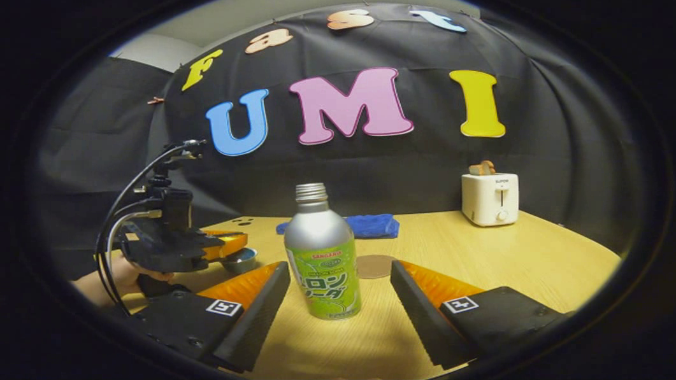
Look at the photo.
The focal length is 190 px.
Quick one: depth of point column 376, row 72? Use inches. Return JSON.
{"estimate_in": 19.5}
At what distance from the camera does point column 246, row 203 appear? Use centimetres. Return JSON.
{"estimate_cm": 75.1}
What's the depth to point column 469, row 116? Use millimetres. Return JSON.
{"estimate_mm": 478}
